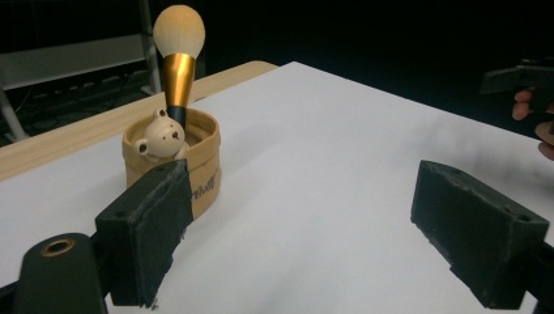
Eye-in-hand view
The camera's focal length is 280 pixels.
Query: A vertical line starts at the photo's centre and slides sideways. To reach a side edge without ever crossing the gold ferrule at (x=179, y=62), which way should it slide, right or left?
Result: right
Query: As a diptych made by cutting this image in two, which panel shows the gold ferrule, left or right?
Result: left
